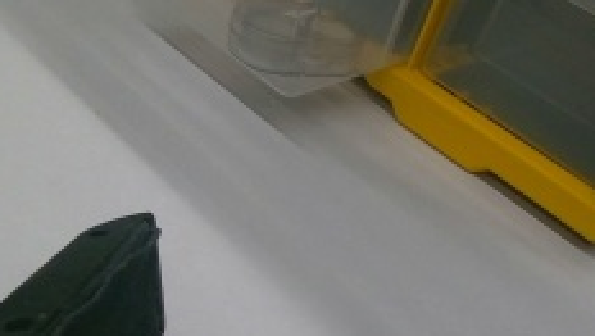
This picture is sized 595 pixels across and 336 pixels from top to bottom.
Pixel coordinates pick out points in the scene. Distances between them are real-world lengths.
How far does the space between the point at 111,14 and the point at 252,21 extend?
0.110 meters

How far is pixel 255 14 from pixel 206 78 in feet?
0.189

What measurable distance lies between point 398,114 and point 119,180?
154mm

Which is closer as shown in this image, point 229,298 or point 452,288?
point 229,298

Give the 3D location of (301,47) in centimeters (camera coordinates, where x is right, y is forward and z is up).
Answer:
(0.2, 22.9, 4.8)

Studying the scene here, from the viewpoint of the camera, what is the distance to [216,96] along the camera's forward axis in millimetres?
275

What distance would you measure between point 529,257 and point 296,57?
13.4cm

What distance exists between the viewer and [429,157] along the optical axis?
0.930ft

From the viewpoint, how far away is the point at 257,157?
245mm

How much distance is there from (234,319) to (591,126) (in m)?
0.177

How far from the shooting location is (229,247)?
0.199 m

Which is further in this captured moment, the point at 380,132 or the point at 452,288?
the point at 380,132

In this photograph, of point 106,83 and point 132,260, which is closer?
point 132,260

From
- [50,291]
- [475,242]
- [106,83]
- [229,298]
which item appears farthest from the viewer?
[106,83]

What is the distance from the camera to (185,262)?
188 mm

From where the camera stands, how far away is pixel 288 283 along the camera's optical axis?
0.192 metres

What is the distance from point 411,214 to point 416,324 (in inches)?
2.43

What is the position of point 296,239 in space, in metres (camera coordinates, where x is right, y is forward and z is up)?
(0.000, 0.210, -0.027)

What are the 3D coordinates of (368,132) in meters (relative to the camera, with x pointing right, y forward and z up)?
(0.037, 0.286, 0.018)

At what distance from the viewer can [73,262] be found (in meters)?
0.080

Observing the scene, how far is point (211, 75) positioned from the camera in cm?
28.9

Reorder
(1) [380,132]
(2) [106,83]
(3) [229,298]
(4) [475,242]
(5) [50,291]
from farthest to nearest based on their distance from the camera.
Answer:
(1) [380,132] → (2) [106,83] → (4) [475,242] → (3) [229,298] → (5) [50,291]

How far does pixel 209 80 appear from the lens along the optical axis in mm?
284
